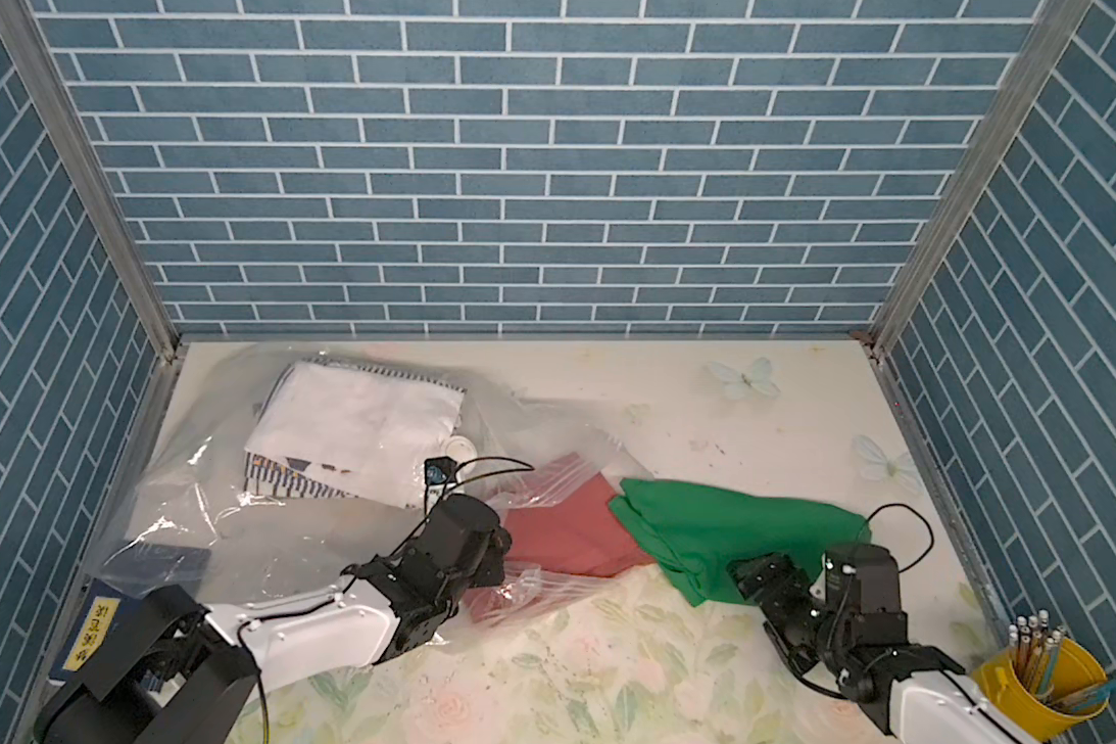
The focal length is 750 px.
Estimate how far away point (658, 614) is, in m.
0.931
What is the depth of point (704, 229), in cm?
110.5
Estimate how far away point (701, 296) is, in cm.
120.8
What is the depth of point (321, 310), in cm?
122.5
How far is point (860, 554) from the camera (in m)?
0.691
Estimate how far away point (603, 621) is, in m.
0.931
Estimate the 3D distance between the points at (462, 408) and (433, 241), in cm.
25.8
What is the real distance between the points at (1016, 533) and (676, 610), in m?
0.453
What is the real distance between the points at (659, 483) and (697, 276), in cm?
34.6
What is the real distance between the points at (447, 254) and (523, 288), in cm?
13.6
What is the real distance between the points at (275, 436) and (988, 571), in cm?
98.4
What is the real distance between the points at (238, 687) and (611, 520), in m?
0.616
